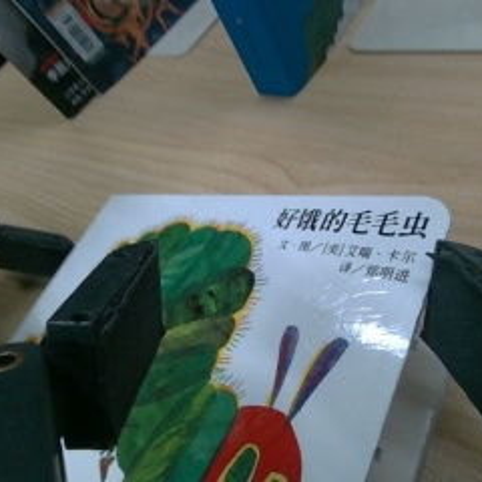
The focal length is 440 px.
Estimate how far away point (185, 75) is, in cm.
30.5
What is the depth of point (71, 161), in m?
0.304
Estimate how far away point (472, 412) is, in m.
0.127
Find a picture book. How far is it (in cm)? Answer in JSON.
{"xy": [11, 25], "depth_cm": 29.6}
